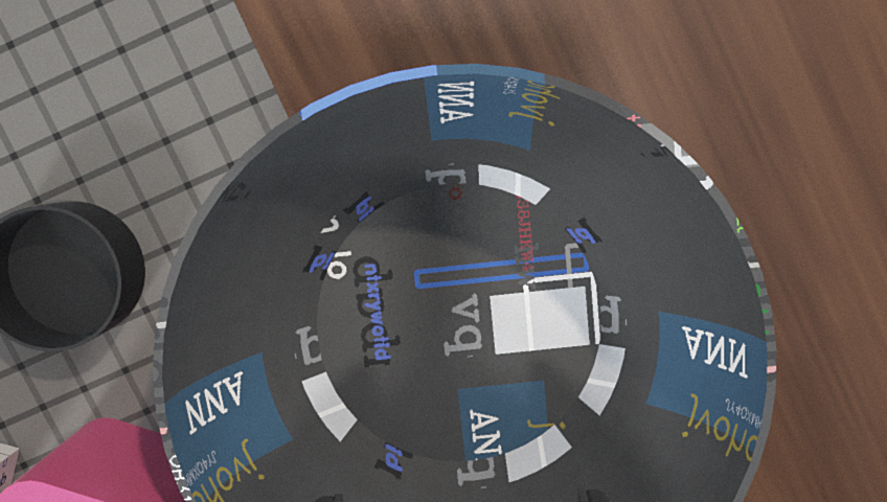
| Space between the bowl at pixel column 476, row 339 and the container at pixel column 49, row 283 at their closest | 3.4cm |
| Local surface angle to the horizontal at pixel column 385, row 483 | 54° |
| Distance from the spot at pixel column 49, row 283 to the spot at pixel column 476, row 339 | 13.2cm |
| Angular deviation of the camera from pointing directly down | 8° |
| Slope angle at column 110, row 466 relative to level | 90° |
